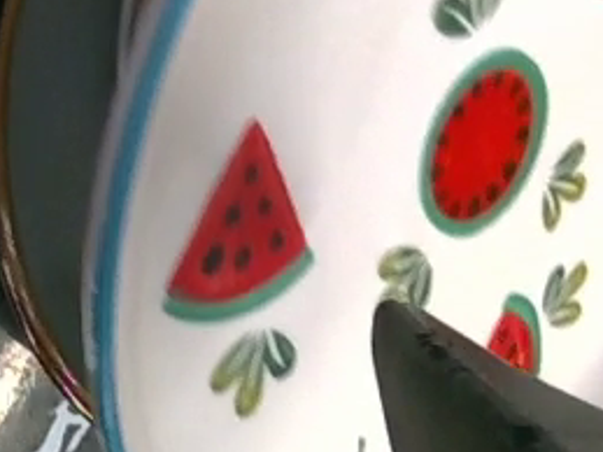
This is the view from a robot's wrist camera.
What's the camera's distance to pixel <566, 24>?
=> Its depth is about 8.1 inches.
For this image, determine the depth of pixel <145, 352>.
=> 5.8 inches or so.
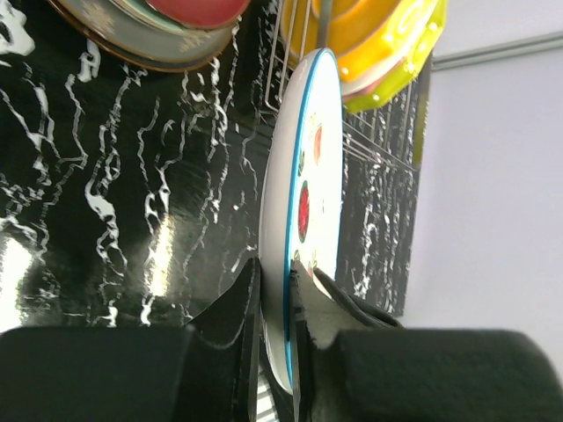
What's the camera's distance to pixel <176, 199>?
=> Its depth is about 14.0 inches.
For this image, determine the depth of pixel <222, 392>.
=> 2.5 inches or so.
